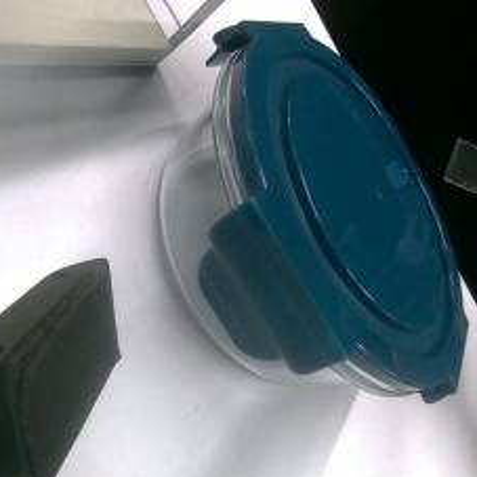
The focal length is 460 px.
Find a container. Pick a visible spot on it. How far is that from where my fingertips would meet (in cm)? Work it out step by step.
Where the fingertips would meet: at (295, 282), depth ≈ 11.4 cm
Container: at (309, 257), depth ≈ 12.8 cm
Forward = object depth − fingertip depth = 12.8 − 11.4 = 1.4 cm
Right of the fingertips ≈ 0.5 cm
Down from the fingertips ≈ -0.6 cm
Total distance = √(forward² + right² + down²) = √(1.4² + 0.5² + (-0.6)²) = 1.6 cm
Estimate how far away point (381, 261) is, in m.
0.161
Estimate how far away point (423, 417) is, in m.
0.288
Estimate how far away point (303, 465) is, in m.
0.193
